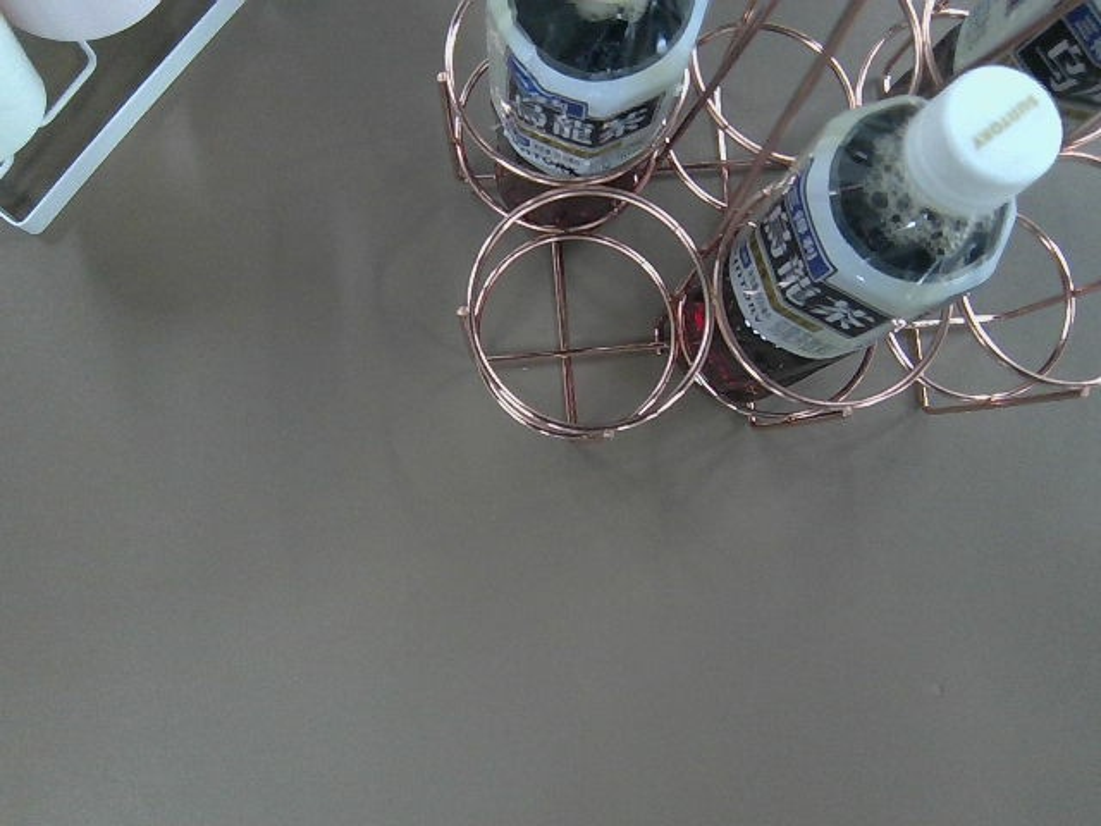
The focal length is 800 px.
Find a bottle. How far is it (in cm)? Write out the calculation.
Position in the image: (888, 219)
Endpoints: (836, 117), (939, 307)
Span in pixels = sqrt((939 - 836)^2 + (307 - 117)^2) = 216 px
Actual span: about 6.1 cm
Depth = focal length * actual span / span in pixels = 800 * 6.1 / 216 = 22.6 cm
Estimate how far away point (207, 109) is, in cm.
39.7
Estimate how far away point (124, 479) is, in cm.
38.1
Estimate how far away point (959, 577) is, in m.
0.394
